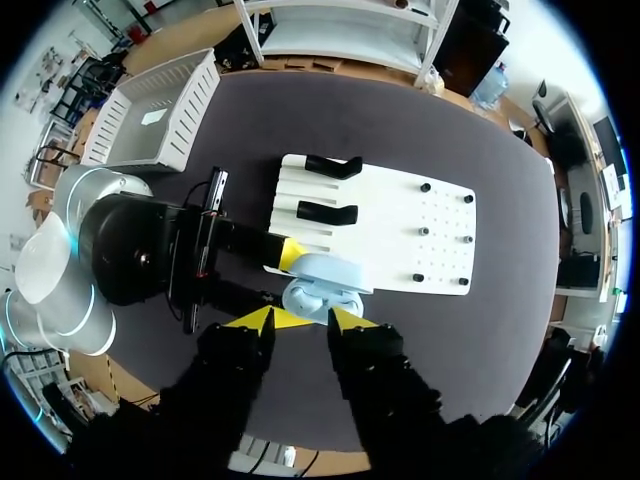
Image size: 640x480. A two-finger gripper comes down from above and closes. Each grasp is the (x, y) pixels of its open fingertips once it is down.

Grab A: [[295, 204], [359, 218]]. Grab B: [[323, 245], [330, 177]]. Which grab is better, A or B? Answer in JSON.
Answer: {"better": "A", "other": "blocked"}

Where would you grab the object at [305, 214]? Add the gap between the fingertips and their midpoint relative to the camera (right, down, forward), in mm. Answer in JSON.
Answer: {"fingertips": [[293, 207], [358, 226]], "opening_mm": 82, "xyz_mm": [22, -19, 254]}

